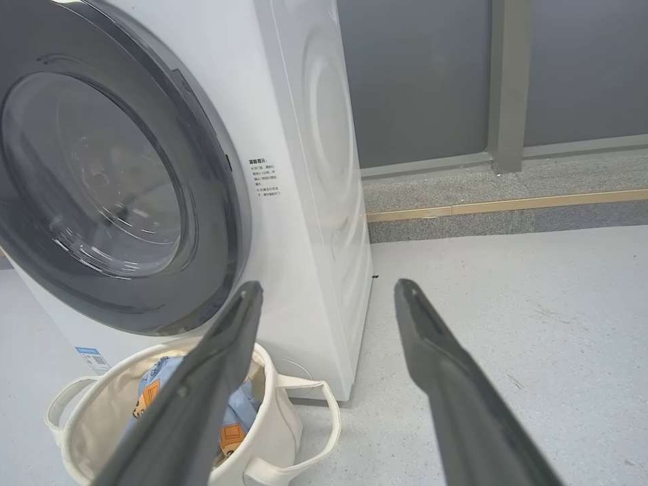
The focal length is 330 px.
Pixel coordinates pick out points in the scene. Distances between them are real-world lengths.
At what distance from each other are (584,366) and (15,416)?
4.121 ft

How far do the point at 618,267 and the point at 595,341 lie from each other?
294mm

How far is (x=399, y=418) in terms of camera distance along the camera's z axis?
1.927 ft

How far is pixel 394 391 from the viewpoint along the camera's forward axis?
0.639 metres

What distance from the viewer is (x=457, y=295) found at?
840 millimetres

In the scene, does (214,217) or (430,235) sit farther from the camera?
(430,235)

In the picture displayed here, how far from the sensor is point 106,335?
0.667 metres

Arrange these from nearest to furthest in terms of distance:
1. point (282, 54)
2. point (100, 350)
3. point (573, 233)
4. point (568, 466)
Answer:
point (282, 54), point (568, 466), point (100, 350), point (573, 233)

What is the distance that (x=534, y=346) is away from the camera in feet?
2.181

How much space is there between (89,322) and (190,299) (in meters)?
0.329

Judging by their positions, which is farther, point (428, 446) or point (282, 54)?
point (428, 446)

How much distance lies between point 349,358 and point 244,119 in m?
0.453

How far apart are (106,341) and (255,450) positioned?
467mm

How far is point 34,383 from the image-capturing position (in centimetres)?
87.2

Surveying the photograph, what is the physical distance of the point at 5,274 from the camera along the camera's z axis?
5.420ft

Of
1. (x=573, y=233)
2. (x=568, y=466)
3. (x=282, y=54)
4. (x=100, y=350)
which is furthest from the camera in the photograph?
(x=573, y=233)

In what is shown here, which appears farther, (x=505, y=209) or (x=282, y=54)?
(x=505, y=209)

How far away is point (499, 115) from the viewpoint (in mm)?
1092

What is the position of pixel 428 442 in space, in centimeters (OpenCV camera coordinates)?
(16.9, 32.3, 53.3)

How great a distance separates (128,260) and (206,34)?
39.6cm

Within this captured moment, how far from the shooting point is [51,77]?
16.57 inches

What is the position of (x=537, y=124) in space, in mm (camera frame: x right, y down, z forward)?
(726, -404, 1110)

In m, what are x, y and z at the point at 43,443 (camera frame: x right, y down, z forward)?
(-0.598, 0.428, 0.686)
